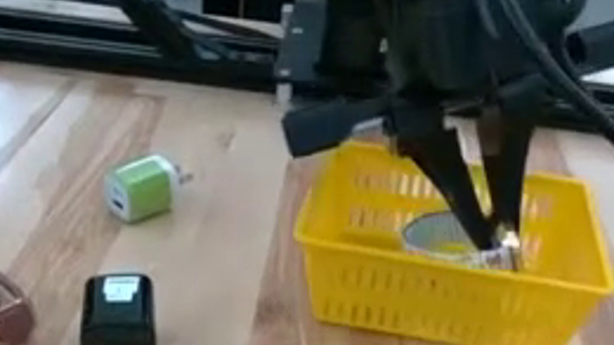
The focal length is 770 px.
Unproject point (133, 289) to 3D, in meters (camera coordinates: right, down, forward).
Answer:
(-0.079, 0.054, 0.352)

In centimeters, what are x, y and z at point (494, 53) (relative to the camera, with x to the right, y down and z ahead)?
(8.2, -5.1, 33.7)

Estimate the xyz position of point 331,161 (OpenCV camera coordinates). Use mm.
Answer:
(14, -5, 417)

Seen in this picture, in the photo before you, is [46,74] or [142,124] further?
[46,74]

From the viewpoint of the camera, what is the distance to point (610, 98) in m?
0.682

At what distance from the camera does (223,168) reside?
1.748ft

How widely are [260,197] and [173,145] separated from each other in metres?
0.090

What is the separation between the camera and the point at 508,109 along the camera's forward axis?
0.355 meters

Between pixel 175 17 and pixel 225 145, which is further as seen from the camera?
pixel 175 17

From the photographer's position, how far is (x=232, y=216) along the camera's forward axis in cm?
47.8

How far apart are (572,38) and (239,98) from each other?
1.083 ft

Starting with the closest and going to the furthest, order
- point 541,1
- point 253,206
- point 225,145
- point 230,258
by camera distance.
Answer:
1. point 541,1
2. point 230,258
3. point 253,206
4. point 225,145

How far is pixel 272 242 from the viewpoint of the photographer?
0.457m

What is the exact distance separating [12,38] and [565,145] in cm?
46.4

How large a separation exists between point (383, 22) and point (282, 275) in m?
0.150

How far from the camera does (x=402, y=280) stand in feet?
1.192

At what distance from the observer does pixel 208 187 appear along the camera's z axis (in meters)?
0.507

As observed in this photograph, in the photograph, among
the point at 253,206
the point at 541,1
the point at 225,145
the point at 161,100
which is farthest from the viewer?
the point at 161,100

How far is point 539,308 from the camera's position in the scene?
355mm

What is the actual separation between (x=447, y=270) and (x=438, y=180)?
0.153 feet

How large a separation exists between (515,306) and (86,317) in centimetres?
19.9

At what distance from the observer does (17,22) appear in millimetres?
691

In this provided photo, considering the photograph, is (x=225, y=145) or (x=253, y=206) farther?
(x=225, y=145)
